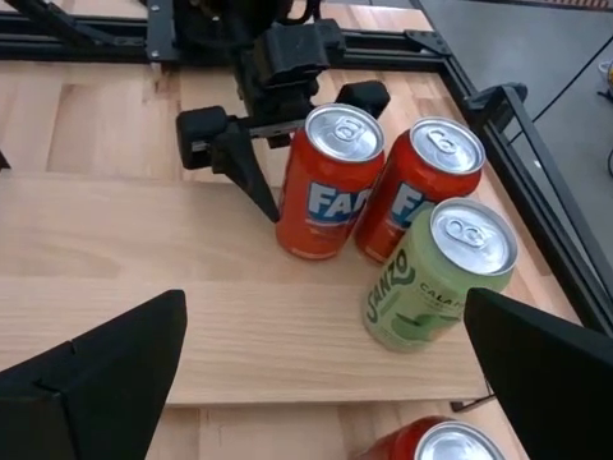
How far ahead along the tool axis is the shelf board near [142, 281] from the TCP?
19.3 cm.
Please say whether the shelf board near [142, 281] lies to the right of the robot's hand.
Nope.
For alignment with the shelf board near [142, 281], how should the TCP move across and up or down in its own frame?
Left 12.8 cm, down 9.4 cm.
